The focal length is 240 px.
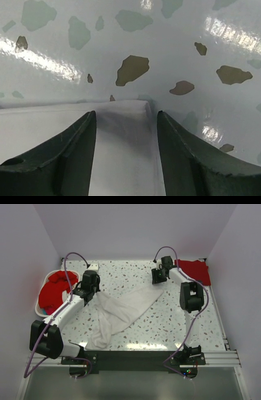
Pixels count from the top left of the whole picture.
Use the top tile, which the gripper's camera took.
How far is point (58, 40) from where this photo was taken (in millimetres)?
147

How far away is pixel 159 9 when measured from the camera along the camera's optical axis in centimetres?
13.1

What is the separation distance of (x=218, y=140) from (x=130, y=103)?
59mm

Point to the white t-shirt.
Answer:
(123, 140)

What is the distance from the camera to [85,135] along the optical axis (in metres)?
0.111

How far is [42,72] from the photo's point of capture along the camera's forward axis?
156mm

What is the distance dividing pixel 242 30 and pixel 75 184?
0.368 feet

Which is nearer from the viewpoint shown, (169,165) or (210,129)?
(169,165)

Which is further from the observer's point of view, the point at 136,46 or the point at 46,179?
the point at 136,46

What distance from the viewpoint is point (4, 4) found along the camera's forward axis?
0.475 ft

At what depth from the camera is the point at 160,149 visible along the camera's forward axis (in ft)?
0.438

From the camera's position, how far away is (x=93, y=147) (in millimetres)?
138

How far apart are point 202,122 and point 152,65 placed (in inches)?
1.85

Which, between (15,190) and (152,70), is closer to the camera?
(15,190)

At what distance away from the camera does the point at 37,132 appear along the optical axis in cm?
17.2

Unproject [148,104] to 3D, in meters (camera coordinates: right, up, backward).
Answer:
(0.011, -0.004, -0.151)

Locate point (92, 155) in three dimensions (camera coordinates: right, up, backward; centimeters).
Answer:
(-2.1, -3.2, -13.6)

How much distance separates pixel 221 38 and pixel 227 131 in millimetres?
57
